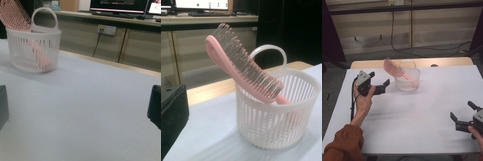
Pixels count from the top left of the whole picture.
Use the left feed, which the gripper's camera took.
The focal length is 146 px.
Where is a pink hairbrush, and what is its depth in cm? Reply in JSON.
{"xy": [11, 13], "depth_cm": 36.3}
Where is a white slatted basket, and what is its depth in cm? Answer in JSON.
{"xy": [33, 50], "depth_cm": 31.5}
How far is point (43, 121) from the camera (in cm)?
21.0
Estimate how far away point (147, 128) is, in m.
0.209
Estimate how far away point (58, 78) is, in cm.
33.0
